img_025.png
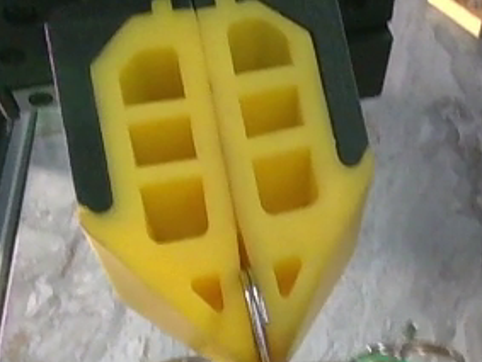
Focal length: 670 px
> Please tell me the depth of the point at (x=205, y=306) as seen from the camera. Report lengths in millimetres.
109 millimetres
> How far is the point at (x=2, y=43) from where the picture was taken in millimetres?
145 millimetres
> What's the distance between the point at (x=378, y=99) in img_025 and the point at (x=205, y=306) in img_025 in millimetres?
357 millimetres
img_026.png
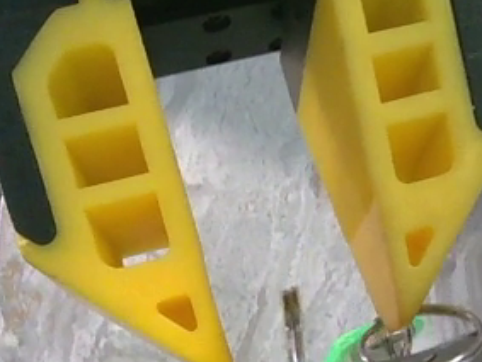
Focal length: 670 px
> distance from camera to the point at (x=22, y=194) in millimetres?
101 millimetres
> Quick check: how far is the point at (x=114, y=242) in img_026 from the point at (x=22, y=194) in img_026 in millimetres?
19 millimetres
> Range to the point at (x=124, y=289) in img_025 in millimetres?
119 millimetres
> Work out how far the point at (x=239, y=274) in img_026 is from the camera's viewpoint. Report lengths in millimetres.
327 millimetres
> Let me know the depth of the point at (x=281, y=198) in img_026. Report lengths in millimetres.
350 millimetres
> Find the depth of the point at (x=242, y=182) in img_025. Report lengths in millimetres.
112 millimetres
